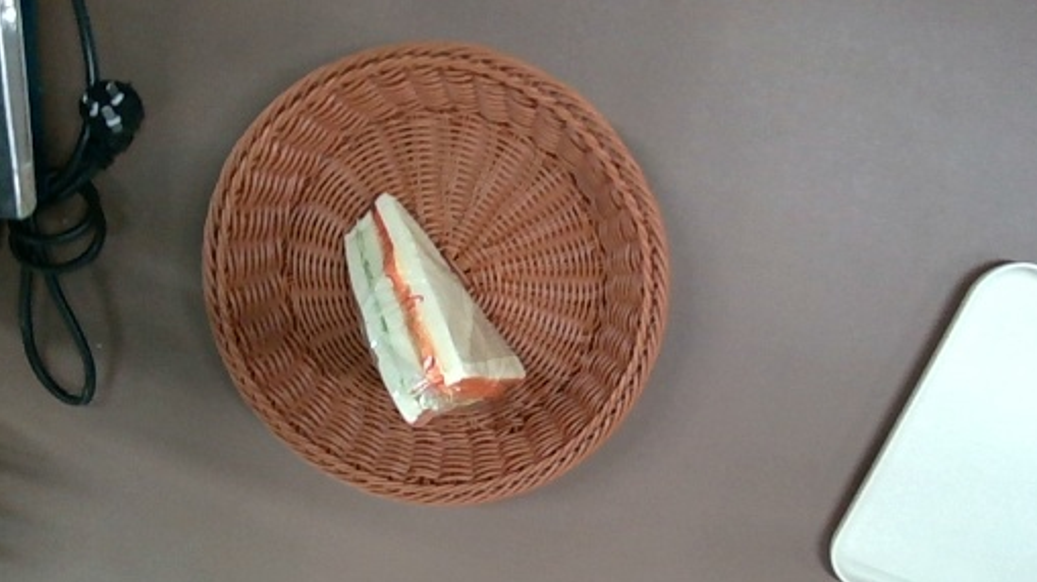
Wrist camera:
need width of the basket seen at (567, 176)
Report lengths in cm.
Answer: Around 29.1 cm
